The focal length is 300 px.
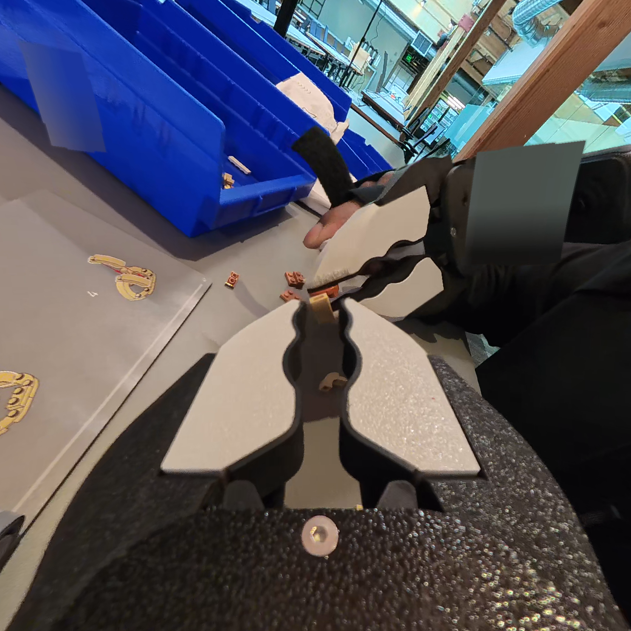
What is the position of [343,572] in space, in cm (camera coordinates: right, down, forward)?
(0.4, 3.8, 4.3)

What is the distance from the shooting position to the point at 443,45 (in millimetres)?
5120

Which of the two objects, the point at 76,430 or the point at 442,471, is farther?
the point at 76,430

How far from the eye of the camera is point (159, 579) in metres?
0.043

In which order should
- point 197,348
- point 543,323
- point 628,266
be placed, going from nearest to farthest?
point 197,348, point 628,266, point 543,323

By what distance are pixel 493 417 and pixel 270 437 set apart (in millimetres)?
54

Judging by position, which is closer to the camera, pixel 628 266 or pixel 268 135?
pixel 628 266

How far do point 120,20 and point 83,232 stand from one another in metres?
0.335

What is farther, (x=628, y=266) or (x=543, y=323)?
(x=543, y=323)

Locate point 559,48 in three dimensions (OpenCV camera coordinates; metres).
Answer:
(0.947, -1.029, 1.198)

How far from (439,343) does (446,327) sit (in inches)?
2.29

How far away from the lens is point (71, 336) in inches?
6.57

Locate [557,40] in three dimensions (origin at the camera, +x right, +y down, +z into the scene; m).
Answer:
(0.964, -1.090, 1.233)

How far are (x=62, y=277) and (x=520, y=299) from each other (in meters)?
0.446

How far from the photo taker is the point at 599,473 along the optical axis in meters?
0.215

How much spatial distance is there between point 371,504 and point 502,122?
170.9cm

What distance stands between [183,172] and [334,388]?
0.202m

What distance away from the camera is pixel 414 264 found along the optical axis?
0.594 feet

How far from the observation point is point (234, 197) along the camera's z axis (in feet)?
0.845

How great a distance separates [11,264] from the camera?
0.177 meters

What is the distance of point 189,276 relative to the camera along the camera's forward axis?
0.240 meters

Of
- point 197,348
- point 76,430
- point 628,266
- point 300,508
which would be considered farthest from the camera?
point 628,266

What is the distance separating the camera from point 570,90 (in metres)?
1.254
